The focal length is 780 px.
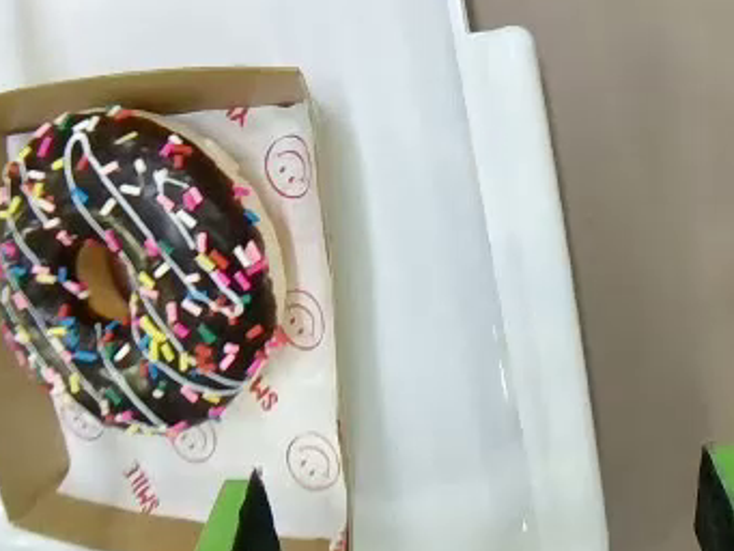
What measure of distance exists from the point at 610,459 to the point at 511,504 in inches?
1.28

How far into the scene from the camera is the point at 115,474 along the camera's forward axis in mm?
261

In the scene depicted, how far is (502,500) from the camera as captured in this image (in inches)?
8.60

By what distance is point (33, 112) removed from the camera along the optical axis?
0.219 meters

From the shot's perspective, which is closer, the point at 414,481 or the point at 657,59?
the point at 657,59

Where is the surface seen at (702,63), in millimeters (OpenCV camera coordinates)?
(88, -56, 188)

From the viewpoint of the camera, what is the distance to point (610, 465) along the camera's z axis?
219 millimetres

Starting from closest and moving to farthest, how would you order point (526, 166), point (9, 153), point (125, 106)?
point (526, 166)
point (125, 106)
point (9, 153)

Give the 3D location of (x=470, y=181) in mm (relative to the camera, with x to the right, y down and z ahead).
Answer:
(27, -25, 202)

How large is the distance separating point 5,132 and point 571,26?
0.576 feet

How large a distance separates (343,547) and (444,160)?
4.53 inches

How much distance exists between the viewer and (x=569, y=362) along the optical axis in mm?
191

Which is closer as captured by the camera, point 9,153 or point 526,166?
point 526,166

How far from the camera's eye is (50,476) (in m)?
0.262

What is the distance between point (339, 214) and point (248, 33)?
0.058 meters

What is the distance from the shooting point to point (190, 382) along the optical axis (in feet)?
0.679

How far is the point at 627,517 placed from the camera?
0.727 feet
